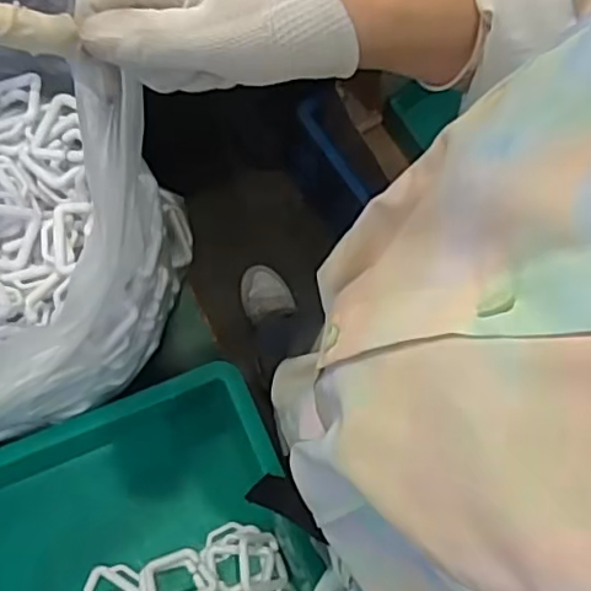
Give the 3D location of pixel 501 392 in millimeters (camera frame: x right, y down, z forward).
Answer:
(59, 29, 204)

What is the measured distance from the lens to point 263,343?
129.2cm

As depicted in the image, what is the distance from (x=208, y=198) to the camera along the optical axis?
4.912ft

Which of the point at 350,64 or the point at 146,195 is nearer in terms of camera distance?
the point at 350,64

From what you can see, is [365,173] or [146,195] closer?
[146,195]

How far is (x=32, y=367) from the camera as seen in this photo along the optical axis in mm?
365

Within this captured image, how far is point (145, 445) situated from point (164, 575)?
0.105 metres

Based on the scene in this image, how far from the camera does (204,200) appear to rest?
58.97 inches

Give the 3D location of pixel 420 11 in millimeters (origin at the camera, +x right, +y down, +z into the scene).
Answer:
(52, -121, 322)

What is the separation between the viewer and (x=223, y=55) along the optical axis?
1.002 feet

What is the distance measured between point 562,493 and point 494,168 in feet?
0.356

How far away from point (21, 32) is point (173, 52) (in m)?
0.063

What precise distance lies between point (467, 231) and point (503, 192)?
0.019 metres

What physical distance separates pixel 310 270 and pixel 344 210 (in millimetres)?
163

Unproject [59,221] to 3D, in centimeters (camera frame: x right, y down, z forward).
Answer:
(-16.1, -4.9, 46.1)

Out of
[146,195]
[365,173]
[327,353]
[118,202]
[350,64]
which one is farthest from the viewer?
[365,173]

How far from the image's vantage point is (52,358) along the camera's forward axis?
1.211ft

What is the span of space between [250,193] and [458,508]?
53.11 inches

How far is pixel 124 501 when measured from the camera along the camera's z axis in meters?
0.538

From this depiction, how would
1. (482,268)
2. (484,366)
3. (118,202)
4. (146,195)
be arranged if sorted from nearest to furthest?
(484,366) → (482,268) → (118,202) → (146,195)

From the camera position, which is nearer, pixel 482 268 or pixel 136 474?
pixel 482 268

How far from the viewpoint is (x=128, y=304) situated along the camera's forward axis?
455 mm

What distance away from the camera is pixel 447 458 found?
21.1 centimetres
